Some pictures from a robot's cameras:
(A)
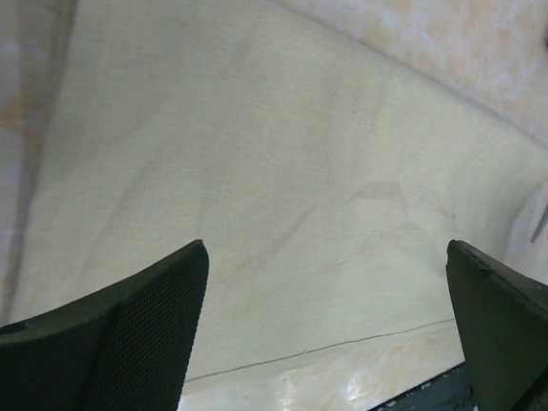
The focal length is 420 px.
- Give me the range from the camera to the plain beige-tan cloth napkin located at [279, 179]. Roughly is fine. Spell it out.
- Eleven inches
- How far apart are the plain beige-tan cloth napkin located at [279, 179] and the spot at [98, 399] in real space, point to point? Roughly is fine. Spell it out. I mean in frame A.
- Eight inches
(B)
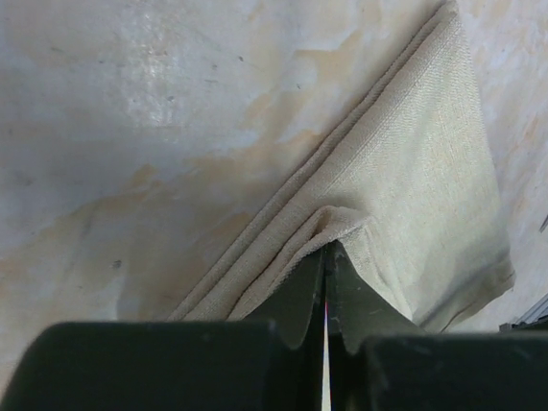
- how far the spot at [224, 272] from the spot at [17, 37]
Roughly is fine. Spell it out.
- Three inches
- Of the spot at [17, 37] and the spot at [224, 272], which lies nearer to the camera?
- The spot at [17, 37]
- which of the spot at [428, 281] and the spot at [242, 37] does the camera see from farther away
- The spot at [428, 281]
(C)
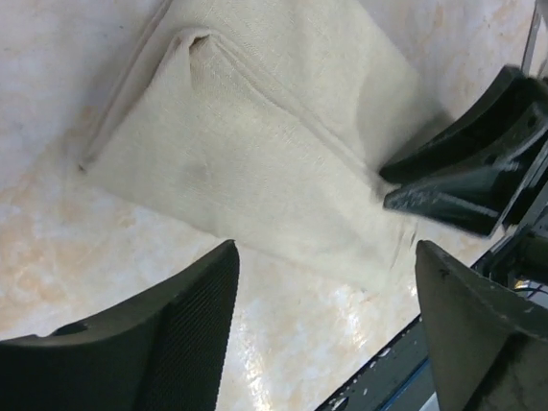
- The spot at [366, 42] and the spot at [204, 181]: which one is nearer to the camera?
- The spot at [204, 181]
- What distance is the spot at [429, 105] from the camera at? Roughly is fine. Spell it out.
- Thirteen inches
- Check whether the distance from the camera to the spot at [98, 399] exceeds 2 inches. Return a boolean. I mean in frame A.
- True
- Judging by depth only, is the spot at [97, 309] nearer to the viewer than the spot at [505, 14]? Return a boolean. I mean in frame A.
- True
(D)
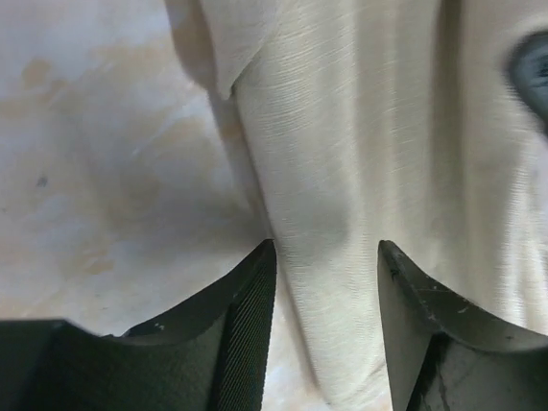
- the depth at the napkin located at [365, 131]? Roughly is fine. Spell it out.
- Six inches
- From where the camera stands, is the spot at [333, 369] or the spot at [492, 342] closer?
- The spot at [492, 342]
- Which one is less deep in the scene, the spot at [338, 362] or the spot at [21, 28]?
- The spot at [21, 28]
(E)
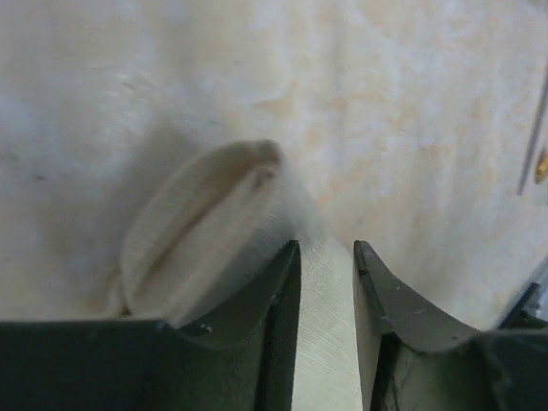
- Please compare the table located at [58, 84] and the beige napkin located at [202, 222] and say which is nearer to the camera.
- The table
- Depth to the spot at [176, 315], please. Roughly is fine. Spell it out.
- Five inches
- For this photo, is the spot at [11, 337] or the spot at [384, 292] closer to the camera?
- The spot at [11, 337]
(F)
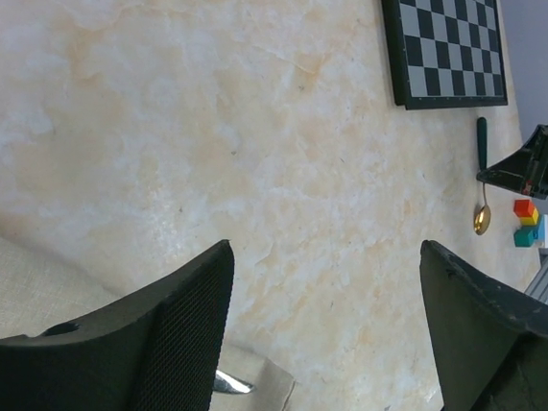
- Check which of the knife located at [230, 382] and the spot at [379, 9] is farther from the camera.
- The spot at [379, 9]
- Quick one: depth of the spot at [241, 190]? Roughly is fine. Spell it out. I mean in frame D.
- Six inches
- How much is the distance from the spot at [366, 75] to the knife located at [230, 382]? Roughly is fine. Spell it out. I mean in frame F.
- Thirteen inches
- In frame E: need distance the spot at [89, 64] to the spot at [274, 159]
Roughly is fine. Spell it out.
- Three inches
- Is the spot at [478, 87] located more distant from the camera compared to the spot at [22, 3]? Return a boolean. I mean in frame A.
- True
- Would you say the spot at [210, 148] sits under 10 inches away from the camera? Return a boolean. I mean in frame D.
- True
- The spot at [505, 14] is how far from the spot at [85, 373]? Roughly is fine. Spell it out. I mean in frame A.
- Sixteen inches
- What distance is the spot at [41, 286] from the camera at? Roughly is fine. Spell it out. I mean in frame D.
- Five inches
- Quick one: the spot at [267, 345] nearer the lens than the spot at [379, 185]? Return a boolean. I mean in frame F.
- True
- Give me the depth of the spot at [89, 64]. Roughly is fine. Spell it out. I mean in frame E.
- Five inches
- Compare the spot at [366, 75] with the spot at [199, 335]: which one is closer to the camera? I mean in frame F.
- The spot at [199, 335]
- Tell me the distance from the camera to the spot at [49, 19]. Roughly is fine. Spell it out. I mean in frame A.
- Seven inches
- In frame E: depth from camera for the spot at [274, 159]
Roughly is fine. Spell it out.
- Six inches
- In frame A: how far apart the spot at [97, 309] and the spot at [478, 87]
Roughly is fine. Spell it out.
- Fifteen inches
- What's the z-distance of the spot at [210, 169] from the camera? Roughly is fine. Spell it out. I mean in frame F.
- Thirteen inches
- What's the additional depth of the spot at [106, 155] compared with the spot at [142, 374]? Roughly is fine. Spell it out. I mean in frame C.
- Five inches
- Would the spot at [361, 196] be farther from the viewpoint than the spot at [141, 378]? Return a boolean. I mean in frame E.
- True
